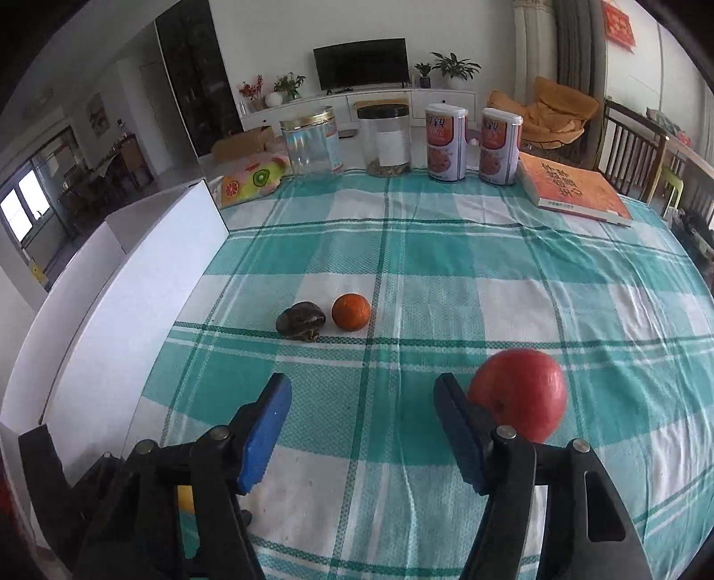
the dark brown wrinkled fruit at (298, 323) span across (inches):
1.5
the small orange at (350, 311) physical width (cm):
3.2
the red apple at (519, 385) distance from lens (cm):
12.7
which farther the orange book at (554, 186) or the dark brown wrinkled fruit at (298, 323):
orange book
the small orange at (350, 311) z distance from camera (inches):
8.7
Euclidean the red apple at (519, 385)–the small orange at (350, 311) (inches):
5.4
